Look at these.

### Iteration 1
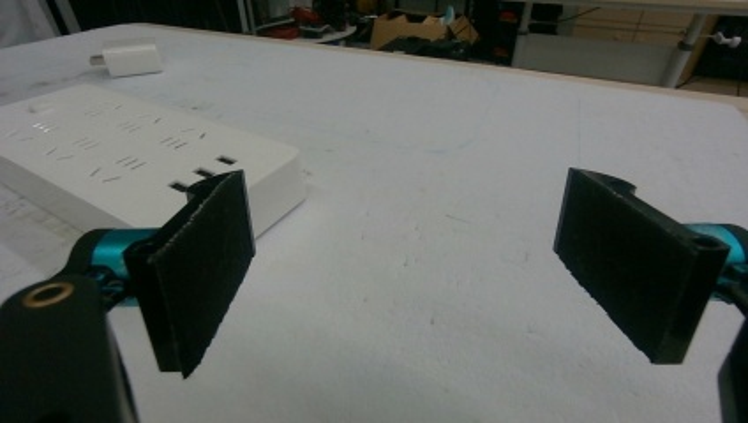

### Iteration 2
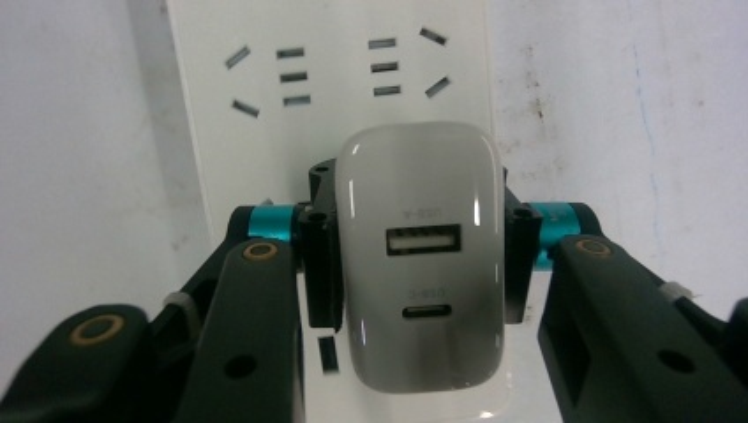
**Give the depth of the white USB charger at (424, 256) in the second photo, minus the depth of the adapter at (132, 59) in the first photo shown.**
-31.2 centimeters

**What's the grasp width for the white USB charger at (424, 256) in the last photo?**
3.3 centimeters

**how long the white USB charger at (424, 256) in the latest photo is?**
5.7 centimeters

